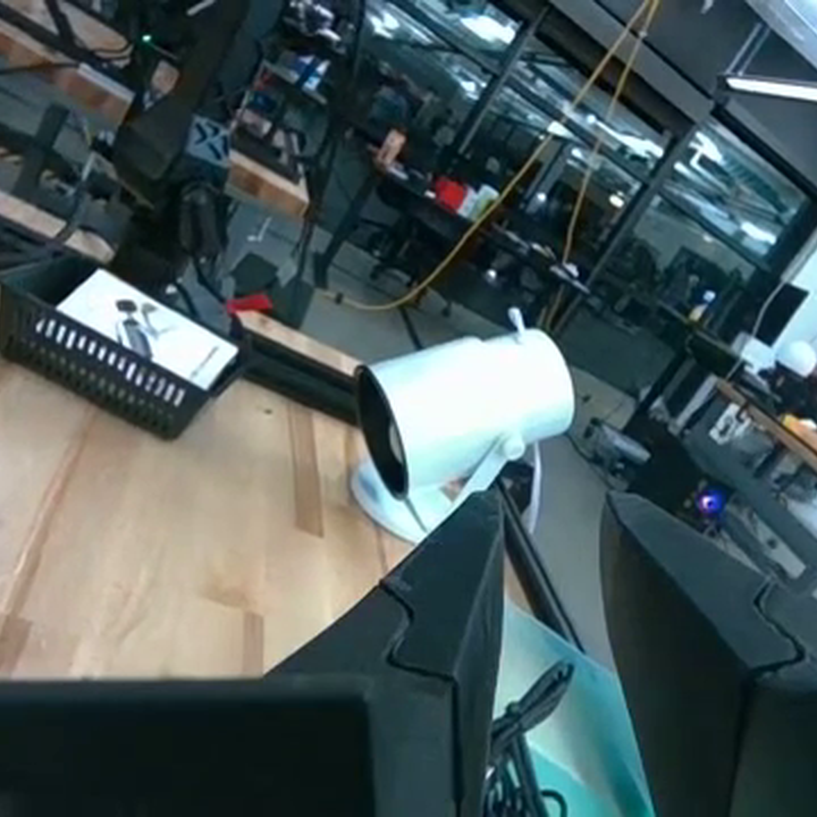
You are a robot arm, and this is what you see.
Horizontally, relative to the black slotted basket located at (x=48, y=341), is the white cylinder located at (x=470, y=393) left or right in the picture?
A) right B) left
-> A
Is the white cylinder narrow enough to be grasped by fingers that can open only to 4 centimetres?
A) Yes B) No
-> B
